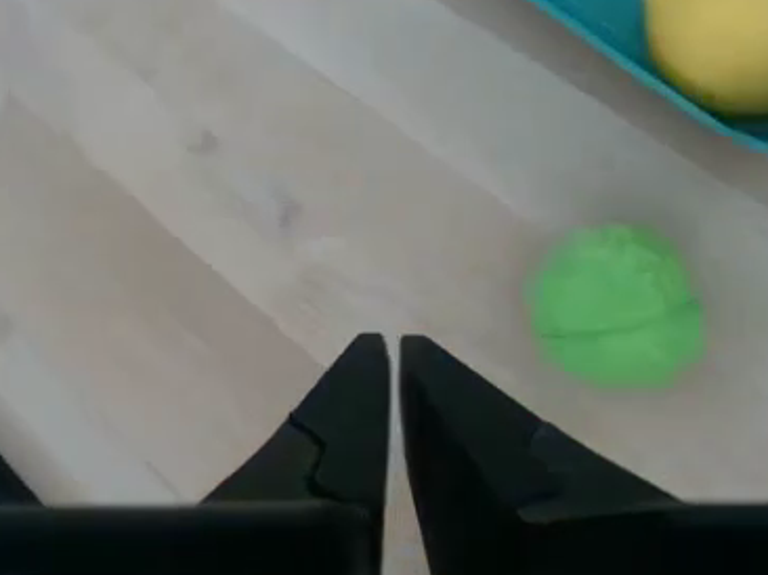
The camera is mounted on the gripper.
remaining fingertip advance to the lemon ... 88 mm
jaw tip to the lime-green ball distance ... 108 mm
the lemon left-right relation to gripper ... right
